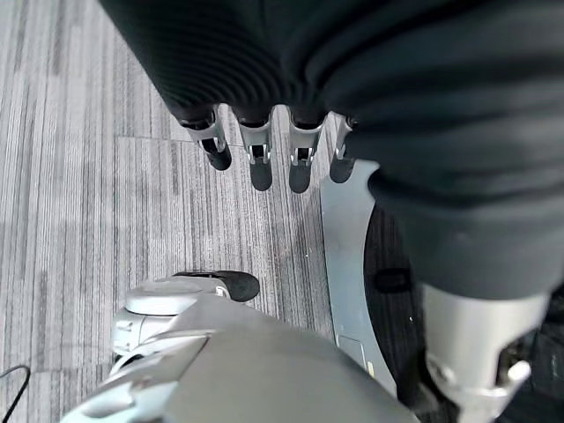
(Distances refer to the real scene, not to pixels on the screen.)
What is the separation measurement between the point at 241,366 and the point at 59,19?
808mm

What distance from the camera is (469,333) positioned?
0.074 metres

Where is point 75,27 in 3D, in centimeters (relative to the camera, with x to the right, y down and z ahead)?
(-44.7, -42.0, 57.0)

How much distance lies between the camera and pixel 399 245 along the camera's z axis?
43.9 centimetres

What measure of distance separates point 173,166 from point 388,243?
0.459m

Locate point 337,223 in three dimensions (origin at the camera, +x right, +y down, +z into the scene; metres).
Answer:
(0.107, -0.010, 0.601)

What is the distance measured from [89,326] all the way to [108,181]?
0.904ft

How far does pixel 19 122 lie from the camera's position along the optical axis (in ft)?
1.702

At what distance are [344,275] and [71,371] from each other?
53.1 cm

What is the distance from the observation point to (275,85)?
7.0cm

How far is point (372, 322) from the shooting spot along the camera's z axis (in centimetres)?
48.2

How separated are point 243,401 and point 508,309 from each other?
8.3cm

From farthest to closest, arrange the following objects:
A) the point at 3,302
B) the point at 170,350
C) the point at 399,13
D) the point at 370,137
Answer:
the point at 3,302 → the point at 170,350 → the point at 370,137 → the point at 399,13

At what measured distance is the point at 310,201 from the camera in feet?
2.221

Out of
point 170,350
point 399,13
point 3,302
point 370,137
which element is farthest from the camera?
point 3,302

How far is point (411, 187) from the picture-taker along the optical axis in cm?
6.7

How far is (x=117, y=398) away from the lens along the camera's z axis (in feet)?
0.317

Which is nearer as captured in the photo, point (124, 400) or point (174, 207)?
point (124, 400)

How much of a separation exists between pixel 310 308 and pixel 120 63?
678 millimetres

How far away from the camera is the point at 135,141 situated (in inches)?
22.54

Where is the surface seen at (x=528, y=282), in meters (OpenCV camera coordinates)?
(0.057, 0.013, 0.065)

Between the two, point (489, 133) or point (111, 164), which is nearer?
point (489, 133)

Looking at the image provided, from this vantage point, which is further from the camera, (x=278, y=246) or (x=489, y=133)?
(x=278, y=246)
